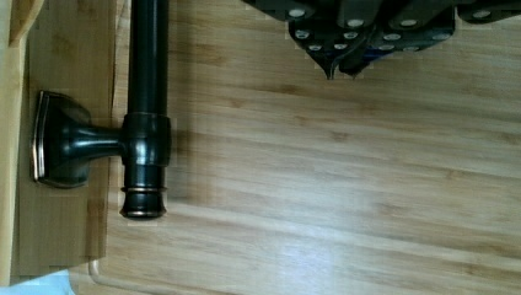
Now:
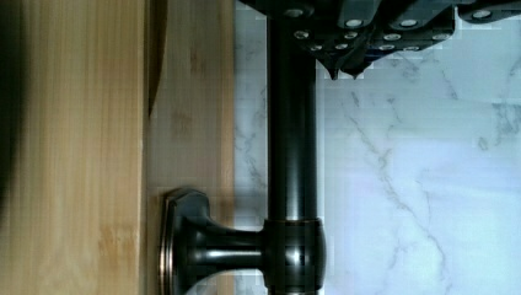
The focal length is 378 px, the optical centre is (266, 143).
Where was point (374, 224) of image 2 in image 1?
out of view
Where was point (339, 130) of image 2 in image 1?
out of view
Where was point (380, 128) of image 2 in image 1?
out of view
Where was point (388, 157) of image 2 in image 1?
out of view
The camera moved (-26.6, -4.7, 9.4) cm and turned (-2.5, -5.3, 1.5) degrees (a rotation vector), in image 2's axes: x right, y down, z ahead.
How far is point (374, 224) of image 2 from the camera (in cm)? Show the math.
In image 1: out of view, so can't triangulate
Estimated depth ≈ 22.6 cm
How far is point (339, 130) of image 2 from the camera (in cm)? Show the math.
In image 1: out of view, so can't triangulate
Estimated depth ≈ 23.3 cm
